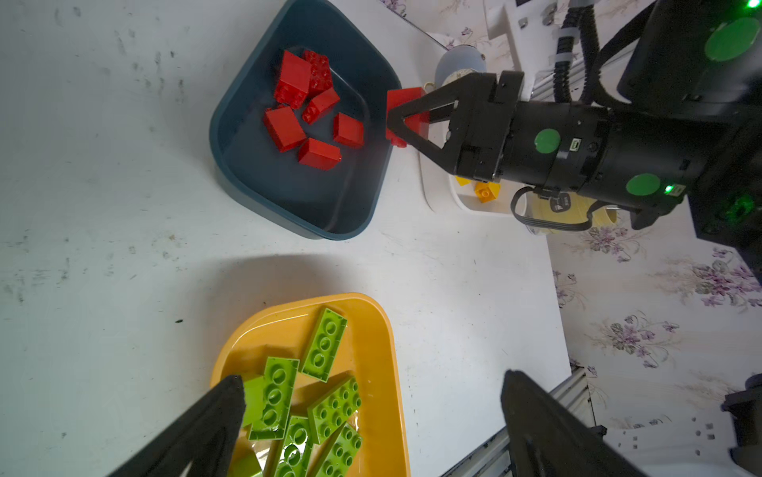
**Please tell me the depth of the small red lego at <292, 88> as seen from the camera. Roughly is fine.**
30 centimeters

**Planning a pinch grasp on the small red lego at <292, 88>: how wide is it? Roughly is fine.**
3 centimeters

